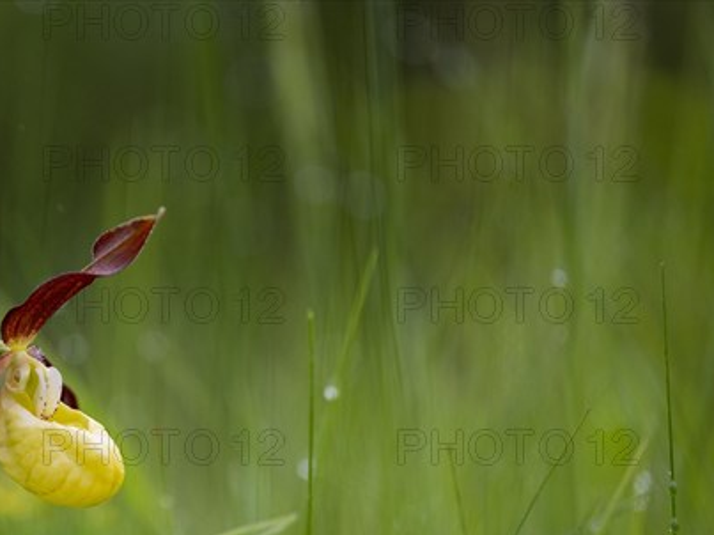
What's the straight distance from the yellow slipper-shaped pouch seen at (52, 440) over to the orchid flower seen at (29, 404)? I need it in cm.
1.2 cm
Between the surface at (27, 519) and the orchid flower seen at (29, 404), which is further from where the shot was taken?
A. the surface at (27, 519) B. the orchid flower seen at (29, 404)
A
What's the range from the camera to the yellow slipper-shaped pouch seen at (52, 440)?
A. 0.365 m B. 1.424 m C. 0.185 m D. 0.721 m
A
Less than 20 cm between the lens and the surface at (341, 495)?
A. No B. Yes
A
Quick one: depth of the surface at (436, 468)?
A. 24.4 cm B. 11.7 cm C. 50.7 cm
C
